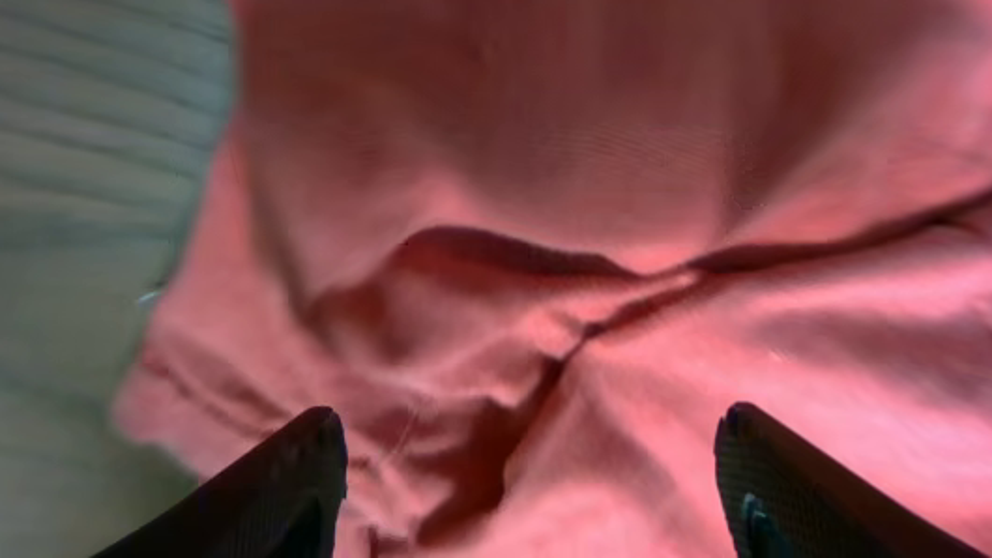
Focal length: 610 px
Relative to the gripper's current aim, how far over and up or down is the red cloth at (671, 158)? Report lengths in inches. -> 1.1 right, 1.3 up
